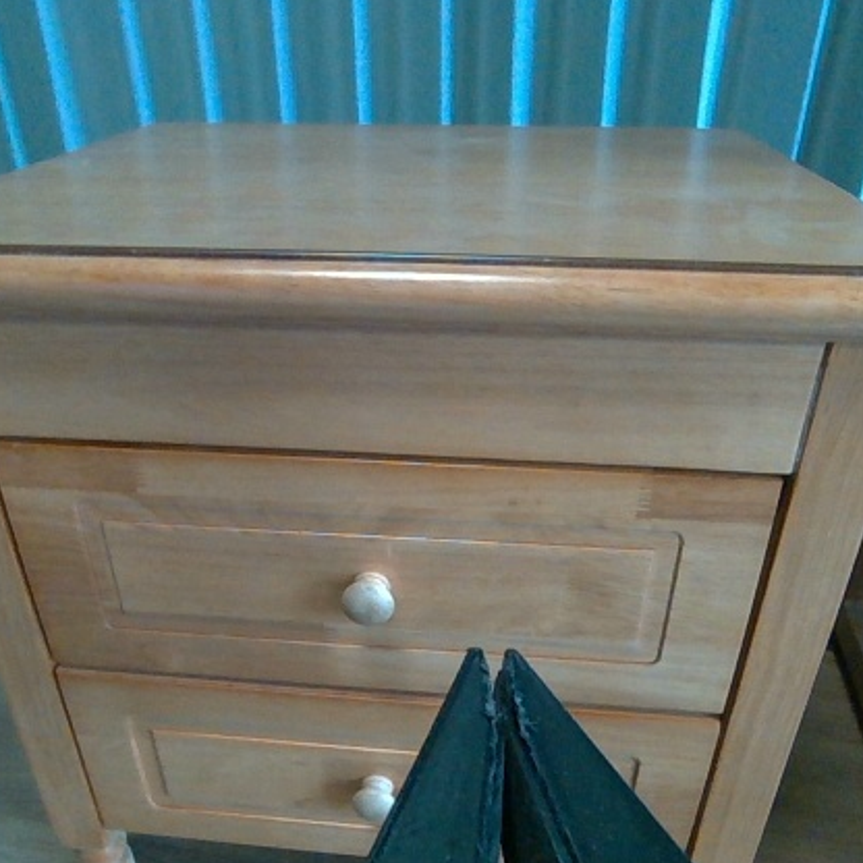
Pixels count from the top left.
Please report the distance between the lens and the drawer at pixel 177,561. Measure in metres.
0.414
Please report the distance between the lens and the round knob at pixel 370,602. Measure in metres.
0.391
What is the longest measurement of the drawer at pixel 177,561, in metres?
0.362
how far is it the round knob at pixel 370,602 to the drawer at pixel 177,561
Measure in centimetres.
10.2
